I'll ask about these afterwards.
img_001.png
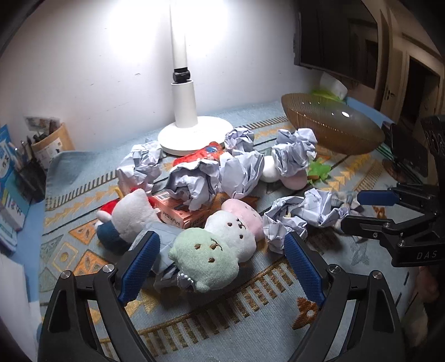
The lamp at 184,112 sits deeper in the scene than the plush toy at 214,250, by 216 mm.
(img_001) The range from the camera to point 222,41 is 314 mm.
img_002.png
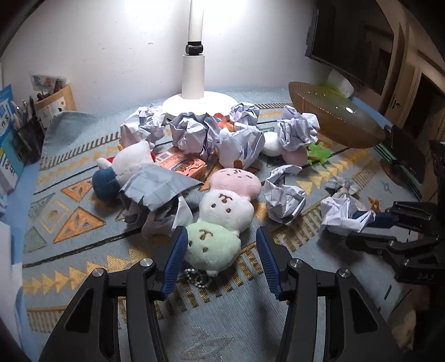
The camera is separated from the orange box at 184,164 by 186 mm.
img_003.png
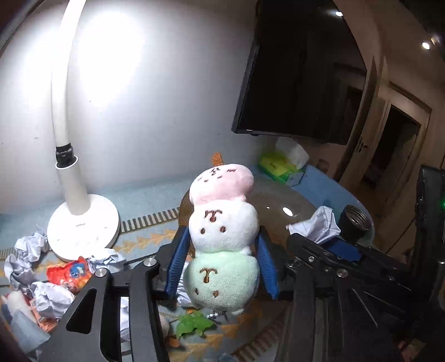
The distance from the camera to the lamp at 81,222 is 220 mm.
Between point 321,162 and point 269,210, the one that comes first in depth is point 269,210.
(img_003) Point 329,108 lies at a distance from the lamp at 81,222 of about 754 mm.
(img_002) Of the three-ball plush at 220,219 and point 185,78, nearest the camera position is the three-ball plush at 220,219.
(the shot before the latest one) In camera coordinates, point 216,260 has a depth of 114 mm.
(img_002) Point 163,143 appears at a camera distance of 245 mm.
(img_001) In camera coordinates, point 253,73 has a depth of 409 mm.
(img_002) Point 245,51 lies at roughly 352 mm from the camera.
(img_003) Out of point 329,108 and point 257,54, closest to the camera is point 257,54.
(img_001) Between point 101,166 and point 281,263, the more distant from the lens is point 101,166.
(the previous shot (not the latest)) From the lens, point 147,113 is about 207 mm away.
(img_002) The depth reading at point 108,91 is 276 mm.
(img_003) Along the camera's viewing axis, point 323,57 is 307 mm out.
